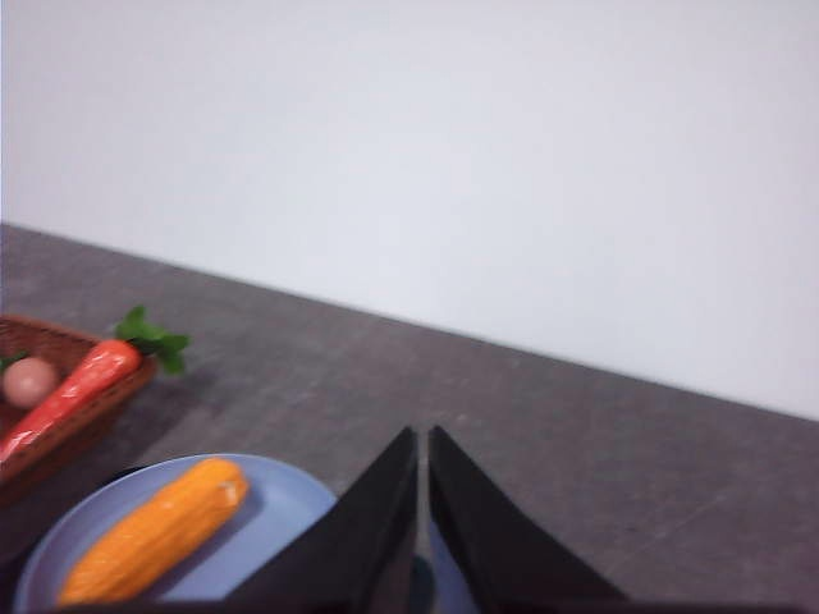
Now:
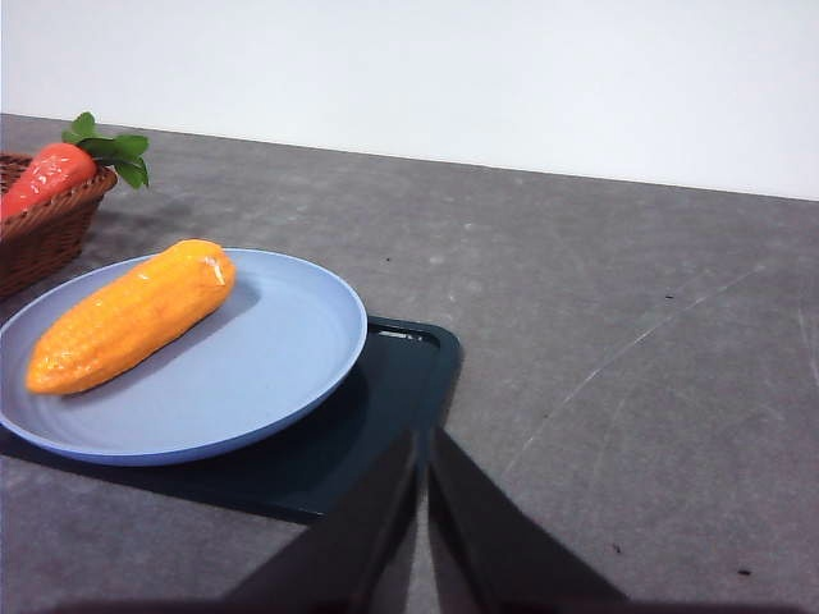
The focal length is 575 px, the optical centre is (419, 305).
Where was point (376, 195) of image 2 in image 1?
[382, 370]
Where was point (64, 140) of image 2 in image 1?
[117, 337]
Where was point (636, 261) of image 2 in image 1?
[608, 479]
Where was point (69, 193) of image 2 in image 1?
[115, 390]
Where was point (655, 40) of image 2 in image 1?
[643, 261]
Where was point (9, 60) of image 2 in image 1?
[69, 193]
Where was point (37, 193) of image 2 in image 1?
[87, 390]
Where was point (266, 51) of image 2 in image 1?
[301, 221]
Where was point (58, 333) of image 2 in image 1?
[93, 564]
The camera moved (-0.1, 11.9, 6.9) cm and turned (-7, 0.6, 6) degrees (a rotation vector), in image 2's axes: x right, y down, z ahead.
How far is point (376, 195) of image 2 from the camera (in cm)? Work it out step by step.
Match in image 1: (382, 370)
Lens distortion: small
Corrected for the turn = (382, 370) rotated by (7, -0.6, -6) degrees = (380, 303)
Shift in y = 303 - 195 = 108 px
Pixels from centre = 303 - 305 = -2 px
Depth = (focal length · move down - pixels from centre · move ahead) / shift = (575 · 11.9 - (-2) · 6.9) / 108 = (6842.5 - (-13.8)) / 108 = 6856.3 / 108 = 63.5 cm
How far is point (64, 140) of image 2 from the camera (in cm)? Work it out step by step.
Match in image 1: (117, 337)
Lens distortion: small
Corrected for the turn = (117, 337) rotated by (7, -0.6, -6) degrees = (111, 299)
Shift in y = 299 - 140 = 159 px
Pixels from centre = 299 - 305 = -6 px
Depth = (focal length · move down - pixels from centre · move ahead) / shift = (575 · 11.9 - (-6) · 6.9) / 159 = (6842.5 - (-41.4)) / 159 = 6883.9 / 159 = 43.3 cm
